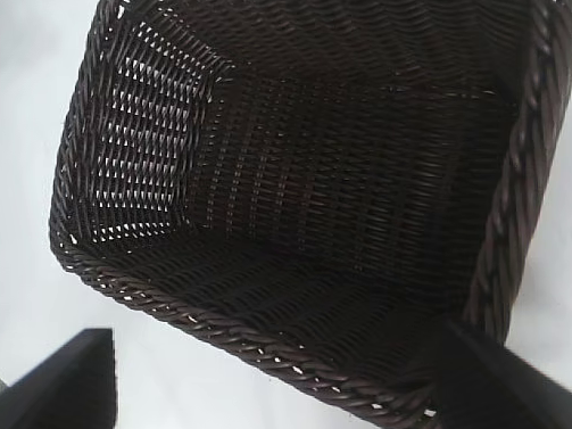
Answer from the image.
Camera-to-point (525, 427) range?
=> 8.5 cm
Now find how far point (550, 402) is from point (525, 427).
=> 0.5 cm
Please compute the straight-line distance between point (533, 145) and point (54, 29).
=> 54.1 cm
Is point (54, 29) nearer to the camera than point (195, 52), or the other way round?
=> Point (195, 52)
Distance of point (395, 229) from the lens?
=> 34.1 cm
Is it point (205, 215) or point (533, 145) that's farther from the camera?
=> Point (205, 215)
